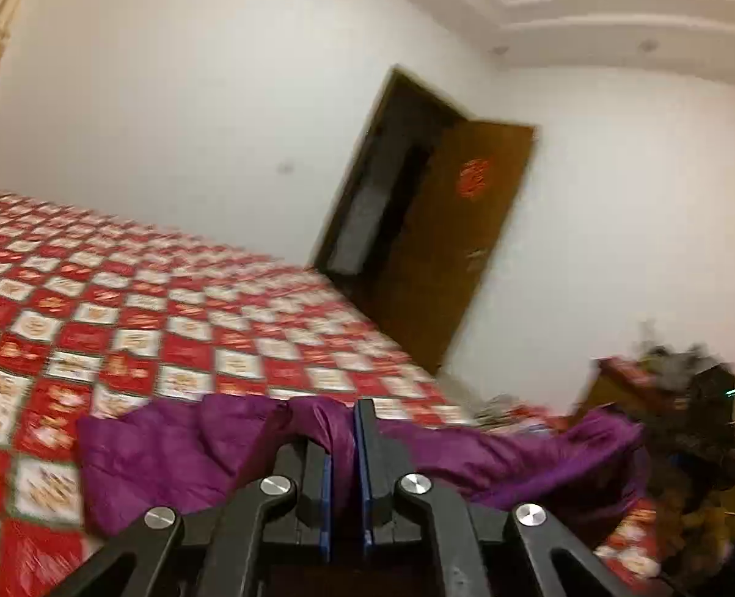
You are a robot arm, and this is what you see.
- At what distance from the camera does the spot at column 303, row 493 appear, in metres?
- Approximately 0.071 m.
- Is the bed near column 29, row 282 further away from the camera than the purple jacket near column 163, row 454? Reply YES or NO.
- YES.
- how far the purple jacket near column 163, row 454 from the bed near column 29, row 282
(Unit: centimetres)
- It comes to 54.7 cm.
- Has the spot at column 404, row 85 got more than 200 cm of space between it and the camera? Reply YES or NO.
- YES.
